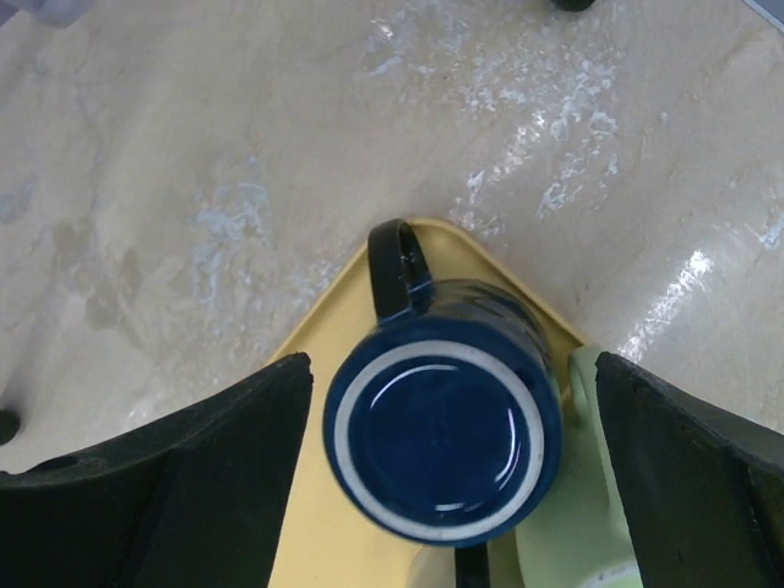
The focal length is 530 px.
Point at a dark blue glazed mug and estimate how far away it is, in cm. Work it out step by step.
Position in the image: (440, 413)
Endpoints: (343, 363), (561, 421)
Apparent span = sqrt((561 - 343)**2 + (421 - 363)**2) = 226 px
Real span ~ 7.4 cm
Depth = focal length * real span / apparent span = 530 * 7.4 / 226 = 17.4 cm
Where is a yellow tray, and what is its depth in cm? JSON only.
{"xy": [336, 554], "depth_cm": 27.9}
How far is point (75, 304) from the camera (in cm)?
27.3
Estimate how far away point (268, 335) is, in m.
0.266
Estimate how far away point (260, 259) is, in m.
0.261
